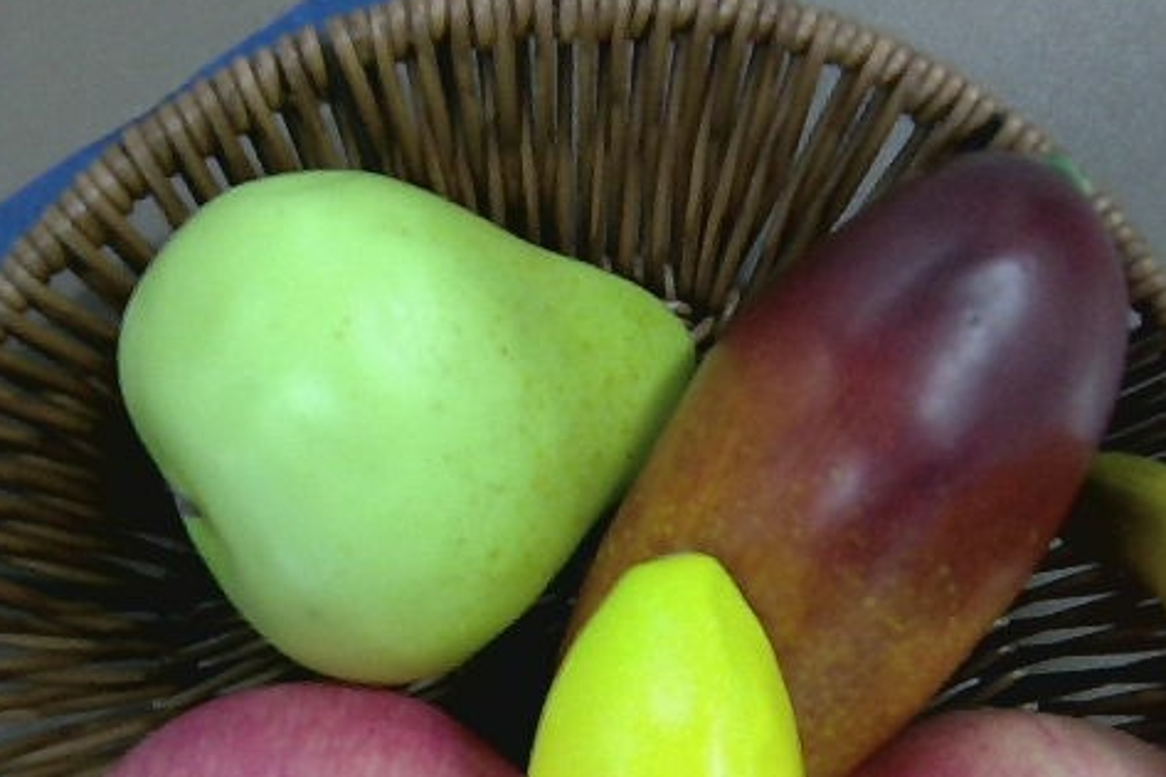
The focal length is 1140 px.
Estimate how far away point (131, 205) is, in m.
0.178
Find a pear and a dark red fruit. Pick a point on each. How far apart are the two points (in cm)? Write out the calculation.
Pear: pixel (375, 408), depth ≈ 15.0 cm
Dark red fruit: pixel (905, 432), depth ≈ 14.9 cm
Difference in the image plane ≈ 7.0 cm
Depth difference = 15.0 - 14.9 = 0.1 cm
Distance = √(difference in the image plane² + depth difference²) = √(7.0² + 0.1²) = 7.0 cm
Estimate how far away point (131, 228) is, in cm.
18.0
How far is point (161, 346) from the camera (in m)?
0.153
